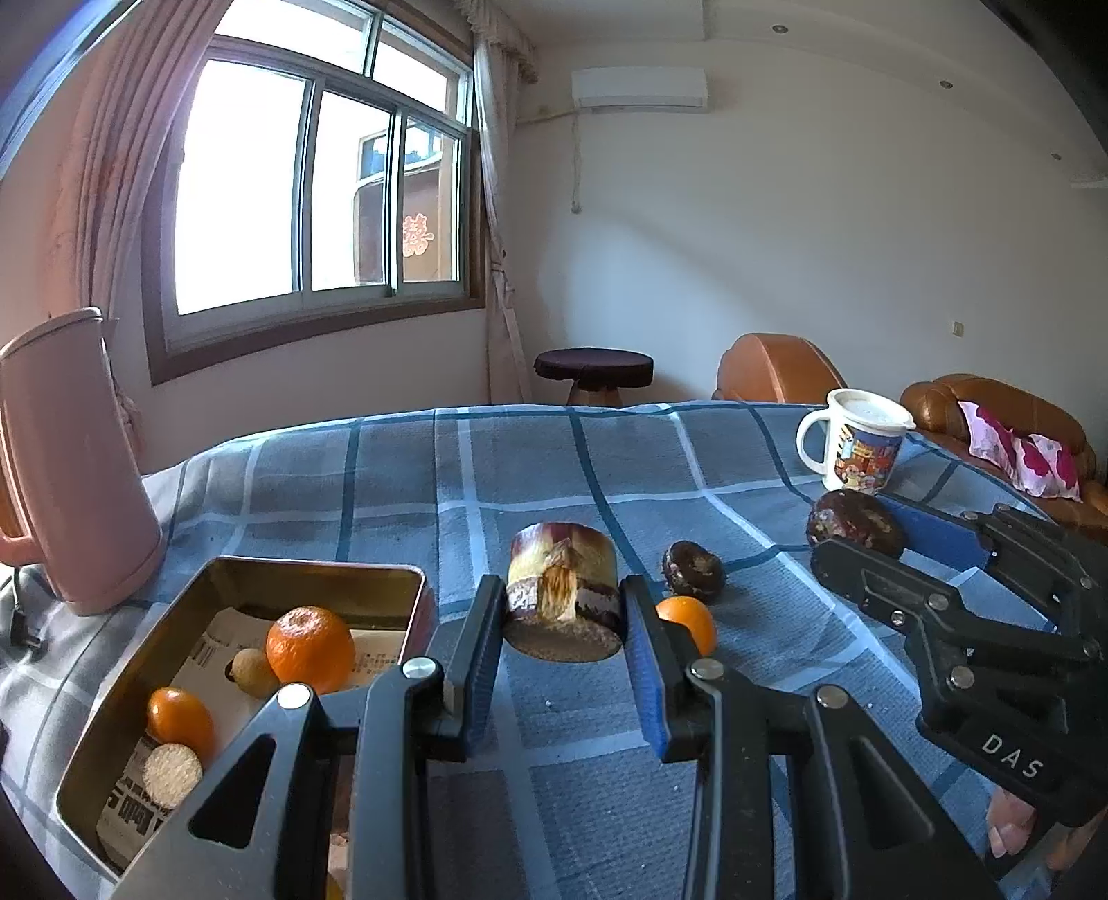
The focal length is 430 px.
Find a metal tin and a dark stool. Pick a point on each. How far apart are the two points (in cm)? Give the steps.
Metal tin: pixel (390, 598), depth ≈ 20.7 cm
Dark stool: pixel (597, 370), depth ≈ 202.3 cm
Gap across the image ≈ 65.1 cm
Depth gap = 202.3 − 20.7 = 181.6 cm
Distance = √(gap across the image² + depth gap²) = √(65.1² + 181.6²) = 192.9 cm
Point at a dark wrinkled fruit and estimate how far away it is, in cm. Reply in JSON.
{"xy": [856, 517], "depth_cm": 11.9}
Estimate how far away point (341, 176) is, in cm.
118.6
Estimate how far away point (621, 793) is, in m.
0.14
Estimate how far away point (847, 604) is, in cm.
21.8
